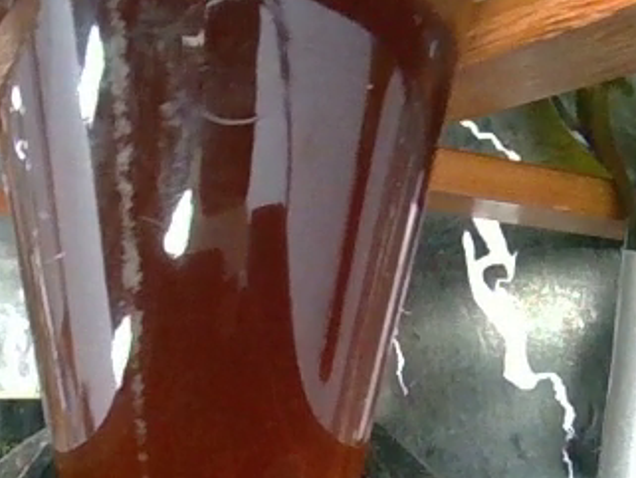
- Can you see whether the point at (631,34) or the point at (611,173) is farther from the camera?
- the point at (611,173)
- Can you see whether the point at (76,365) or the point at (516,451) is farther from the camera?
- the point at (516,451)
- Can you see whether the point at (250,22) or the point at (585,8) is farther from the camera?
- the point at (585,8)
- Roughly how far is the point at (76,365) from the point at (585,8) in the actual scene (centimeters)? Round it.
- 7 cm
- Range to the point at (298,371) (centimeters)? Round it.
- 9 cm
- If I drew a straight line from the point at (250,22) to the point at (631,34), how long would it be (centimeters)? Round it.
- 5 cm
- In three-dimensional space, how far apart are the point at (611,173) and the point at (516,451) (centimeters)? Round it.
- 9 cm
